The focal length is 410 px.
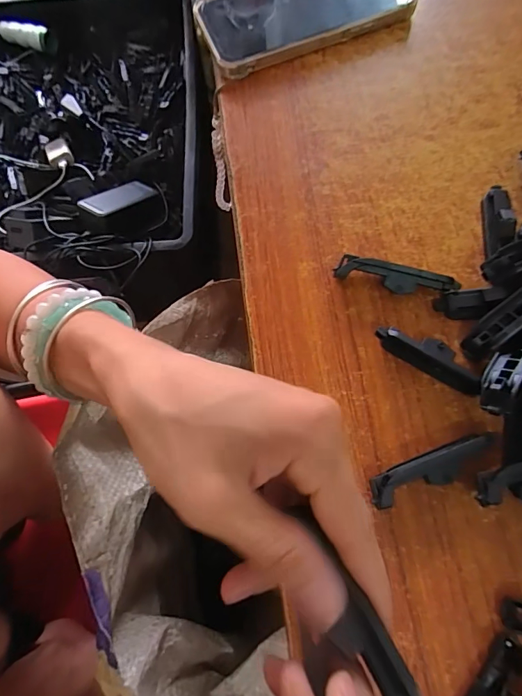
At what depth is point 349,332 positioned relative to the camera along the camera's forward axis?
25.8 cm

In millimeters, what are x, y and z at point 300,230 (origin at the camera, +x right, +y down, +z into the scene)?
(27, -81, 284)

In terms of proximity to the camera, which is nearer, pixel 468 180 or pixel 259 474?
pixel 259 474

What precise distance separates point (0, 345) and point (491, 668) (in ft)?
0.98

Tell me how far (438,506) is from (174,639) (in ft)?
0.71

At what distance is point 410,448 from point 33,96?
92.7 cm

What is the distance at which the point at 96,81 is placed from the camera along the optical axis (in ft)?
2.61

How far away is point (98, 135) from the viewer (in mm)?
747

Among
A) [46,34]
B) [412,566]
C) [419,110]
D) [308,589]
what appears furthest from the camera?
[46,34]

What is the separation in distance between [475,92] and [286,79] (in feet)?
0.48

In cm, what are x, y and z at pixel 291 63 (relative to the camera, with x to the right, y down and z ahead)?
(2.4, -22.7, 32.9)

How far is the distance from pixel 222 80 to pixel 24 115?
0.64 metres

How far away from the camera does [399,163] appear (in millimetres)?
297

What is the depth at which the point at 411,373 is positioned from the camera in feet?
0.82

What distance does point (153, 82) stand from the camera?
77.7cm

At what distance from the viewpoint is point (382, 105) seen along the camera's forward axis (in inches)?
12.42

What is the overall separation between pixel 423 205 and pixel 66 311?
239 millimetres

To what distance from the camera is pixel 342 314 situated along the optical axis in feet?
0.86

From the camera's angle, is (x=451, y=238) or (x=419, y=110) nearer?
(x=451, y=238)

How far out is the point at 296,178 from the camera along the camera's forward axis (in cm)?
29.7

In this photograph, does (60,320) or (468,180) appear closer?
(60,320)

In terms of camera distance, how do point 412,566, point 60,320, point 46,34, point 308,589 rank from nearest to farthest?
point 308,589 < point 60,320 < point 412,566 < point 46,34

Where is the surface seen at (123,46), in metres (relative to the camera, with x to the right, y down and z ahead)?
(-0.270, -0.591, 0.809)
